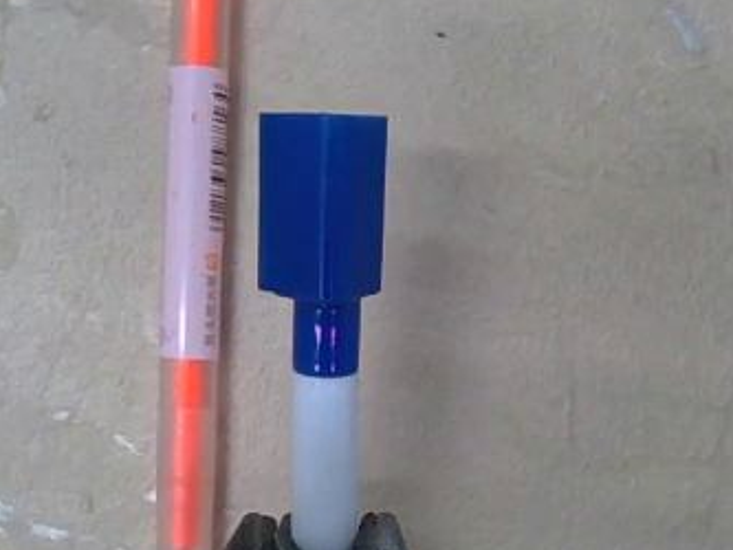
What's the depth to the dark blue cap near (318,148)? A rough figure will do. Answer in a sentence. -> It's 4 in away.
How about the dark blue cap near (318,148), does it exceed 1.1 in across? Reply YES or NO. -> NO
